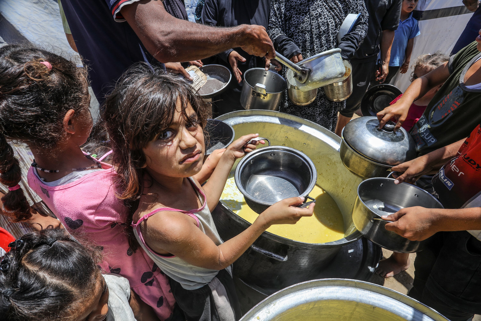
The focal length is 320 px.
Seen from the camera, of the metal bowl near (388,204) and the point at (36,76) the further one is the metal bowl near (388,204).
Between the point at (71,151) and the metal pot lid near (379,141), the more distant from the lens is the metal pot lid near (379,141).
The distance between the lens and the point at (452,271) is 0.91 meters.
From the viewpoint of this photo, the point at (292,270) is 1.01 meters away.
